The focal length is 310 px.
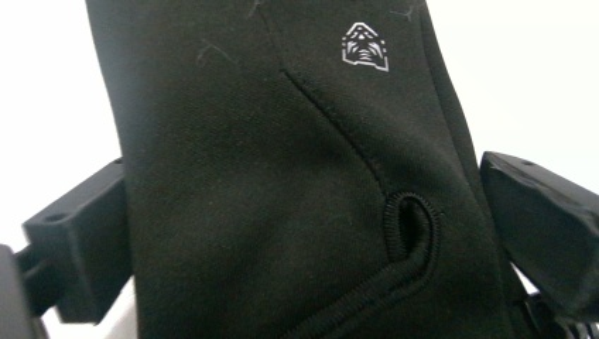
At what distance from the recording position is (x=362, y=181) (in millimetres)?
70

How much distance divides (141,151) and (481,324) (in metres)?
0.086

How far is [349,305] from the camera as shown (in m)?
0.062

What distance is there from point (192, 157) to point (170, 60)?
2.6cm

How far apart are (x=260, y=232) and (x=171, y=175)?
2.4 cm

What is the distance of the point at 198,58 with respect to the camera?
75mm

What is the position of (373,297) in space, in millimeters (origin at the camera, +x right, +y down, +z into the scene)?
(15, 26, 62)

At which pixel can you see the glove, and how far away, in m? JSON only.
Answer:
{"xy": [233, 141], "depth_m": 0.071}

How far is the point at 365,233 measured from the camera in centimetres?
6.6

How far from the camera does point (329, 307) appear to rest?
62 millimetres

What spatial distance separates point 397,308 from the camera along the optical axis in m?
0.063

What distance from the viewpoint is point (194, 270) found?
0.061m

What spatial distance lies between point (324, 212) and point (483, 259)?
38 mm

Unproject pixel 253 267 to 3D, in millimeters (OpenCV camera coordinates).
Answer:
(-10, 21, 65)

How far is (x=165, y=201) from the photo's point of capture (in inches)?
2.70
